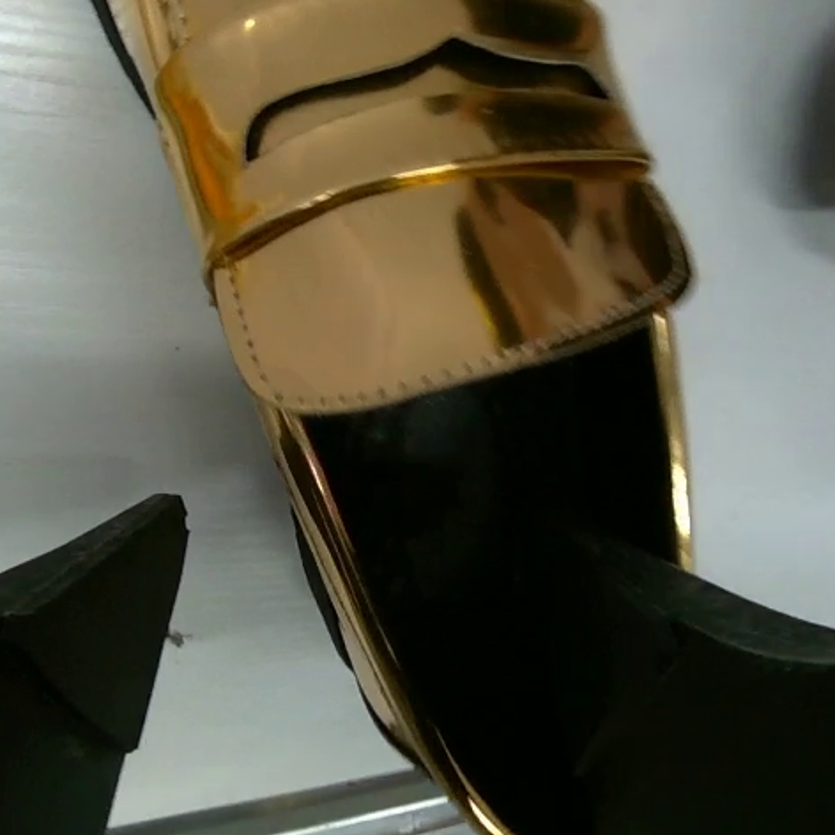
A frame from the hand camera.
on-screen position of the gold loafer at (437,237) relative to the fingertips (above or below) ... above
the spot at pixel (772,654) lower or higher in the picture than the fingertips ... lower
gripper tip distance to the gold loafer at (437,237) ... 7.3cm
